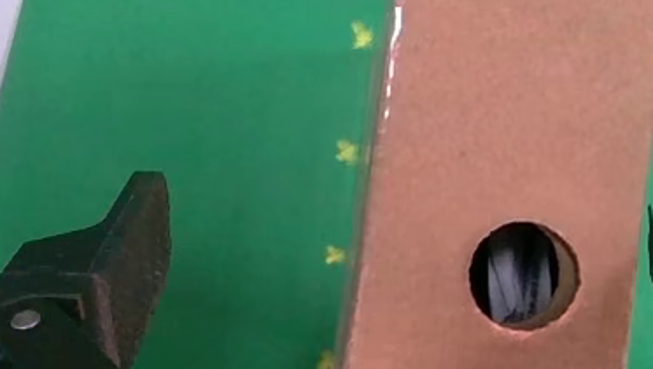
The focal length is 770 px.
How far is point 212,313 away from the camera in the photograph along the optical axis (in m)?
0.384

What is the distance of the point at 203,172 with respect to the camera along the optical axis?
0.386 m

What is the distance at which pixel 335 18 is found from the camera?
37.6cm

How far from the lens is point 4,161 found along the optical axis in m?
0.401

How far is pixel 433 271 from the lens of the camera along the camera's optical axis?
0.150m

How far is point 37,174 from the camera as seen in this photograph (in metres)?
0.399

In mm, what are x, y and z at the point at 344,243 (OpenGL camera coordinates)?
(9, -29, -375)

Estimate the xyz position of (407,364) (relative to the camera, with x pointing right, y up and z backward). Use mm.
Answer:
(16, -35, -150)

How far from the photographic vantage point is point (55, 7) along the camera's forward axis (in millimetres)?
398

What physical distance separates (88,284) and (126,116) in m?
0.292

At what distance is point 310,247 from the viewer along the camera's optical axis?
0.377 m

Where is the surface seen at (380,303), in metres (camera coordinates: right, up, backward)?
(0.011, -0.023, -0.150)

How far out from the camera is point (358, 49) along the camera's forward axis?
0.375 metres

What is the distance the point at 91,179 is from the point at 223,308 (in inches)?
3.70
